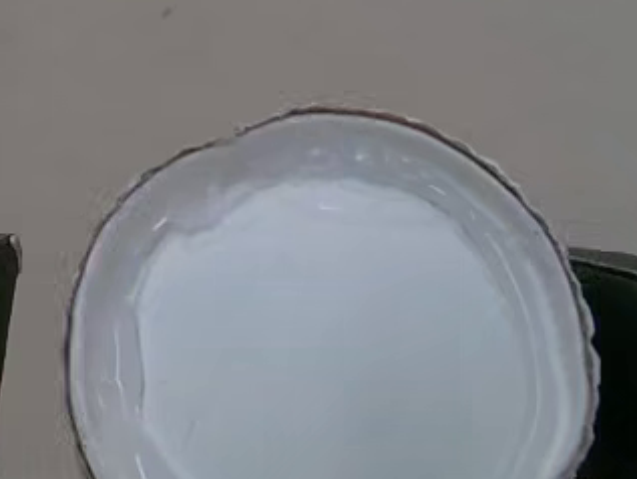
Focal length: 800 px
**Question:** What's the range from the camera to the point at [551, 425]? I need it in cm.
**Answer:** 7.5cm

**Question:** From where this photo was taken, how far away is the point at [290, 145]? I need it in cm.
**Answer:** 9.1cm

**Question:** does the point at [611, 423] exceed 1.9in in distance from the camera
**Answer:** yes

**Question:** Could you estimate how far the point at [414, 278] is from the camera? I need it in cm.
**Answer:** 8.4cm

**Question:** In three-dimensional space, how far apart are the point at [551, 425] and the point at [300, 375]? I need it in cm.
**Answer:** 2.3cm

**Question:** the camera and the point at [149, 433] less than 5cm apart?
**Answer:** no

